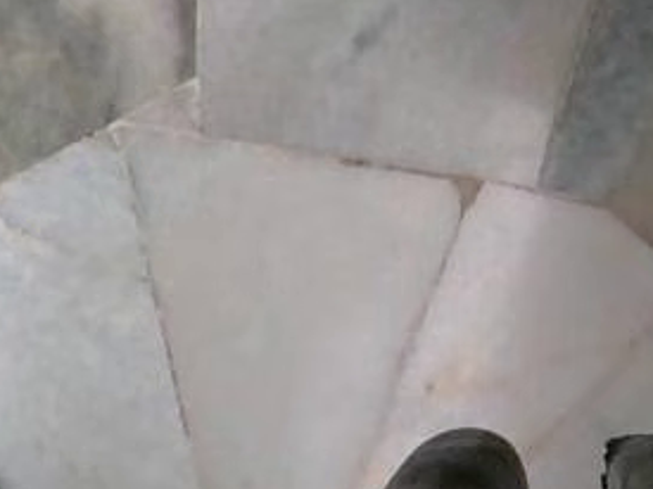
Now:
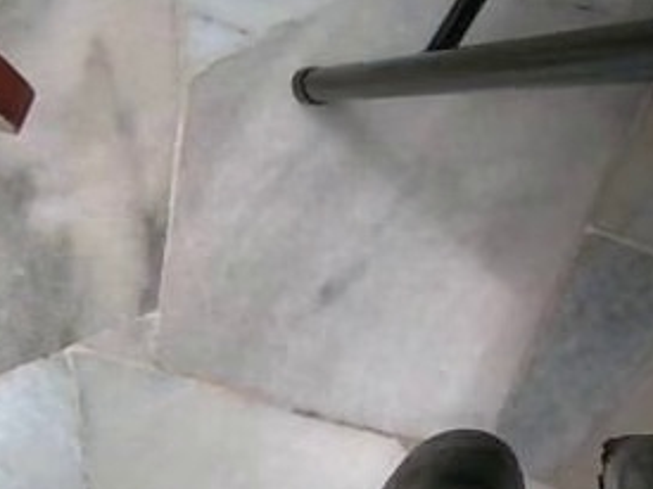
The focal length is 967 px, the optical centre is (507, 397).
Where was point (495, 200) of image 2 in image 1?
out of view
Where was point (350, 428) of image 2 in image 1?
[399, 172]
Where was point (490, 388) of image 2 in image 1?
[534, 118]
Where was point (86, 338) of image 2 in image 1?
[129, 111]
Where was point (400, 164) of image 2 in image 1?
out of view
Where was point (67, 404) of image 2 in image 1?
[118, 179]
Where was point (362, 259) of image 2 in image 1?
[391, 6]
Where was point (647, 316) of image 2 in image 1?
out of view
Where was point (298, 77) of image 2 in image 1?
out of view
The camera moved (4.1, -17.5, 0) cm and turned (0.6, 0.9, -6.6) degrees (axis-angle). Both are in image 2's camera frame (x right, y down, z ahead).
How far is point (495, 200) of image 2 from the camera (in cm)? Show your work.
Match in image 1: out of view, so can't triangulate
Depth ≈ 66.8 cm
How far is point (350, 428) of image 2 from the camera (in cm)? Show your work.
Match in image 1: (399, 172)
Lens distortion: small
Without the rotation = (399, 172) rotated by (-0.6, -0.9, 6.6) degrees = (410, 170)
Parallax in y = 170 - 428 = -258 px
Pixels from centre = 170 - 397 = -227 px
Depth = (focal length · move down - pixels from centre · move ahead) / parallax = (967 · (-17.5) - (-227) · 0) / (-258) = (-16922.5 - 0) / (-258) = -16922.5 / (-258) = 65.6 cm
